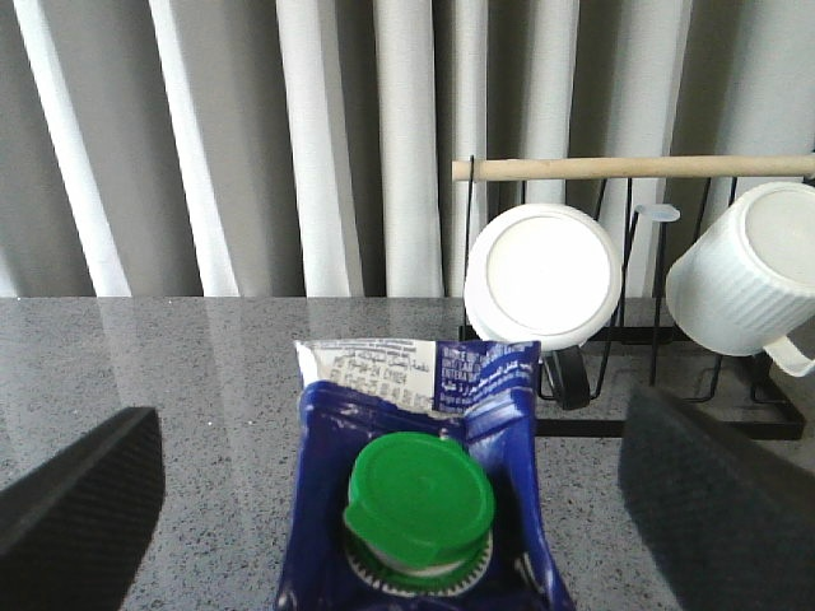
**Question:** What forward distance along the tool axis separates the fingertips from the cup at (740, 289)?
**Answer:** 9.3 inches

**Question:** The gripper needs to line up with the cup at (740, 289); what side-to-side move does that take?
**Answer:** 7.6 inches to the right

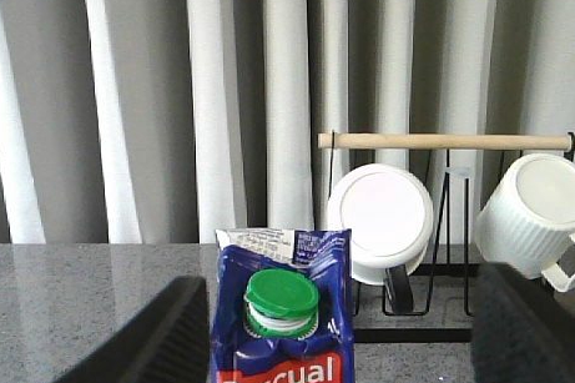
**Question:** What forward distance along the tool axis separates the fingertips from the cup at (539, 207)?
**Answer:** 13.7 inches

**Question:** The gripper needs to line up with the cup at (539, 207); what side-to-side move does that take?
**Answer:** 6.0 inches to the right

